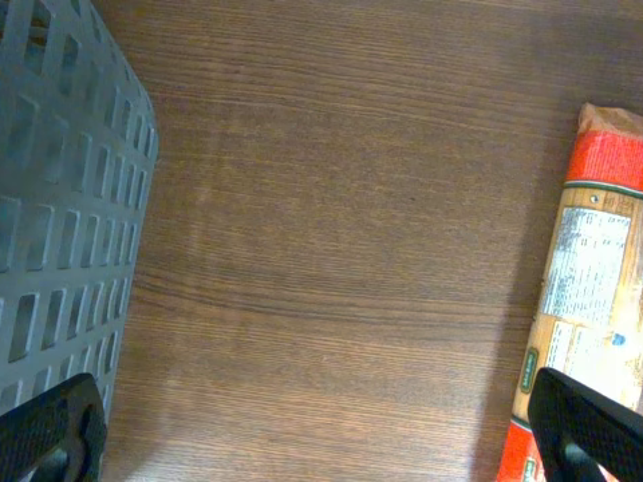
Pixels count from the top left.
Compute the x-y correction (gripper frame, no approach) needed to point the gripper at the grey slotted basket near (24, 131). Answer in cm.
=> The gripper should go 12.1 centimeters left and 3.5 centimeters up.
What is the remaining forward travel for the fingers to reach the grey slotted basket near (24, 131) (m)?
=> Around 0.108 meters forward.
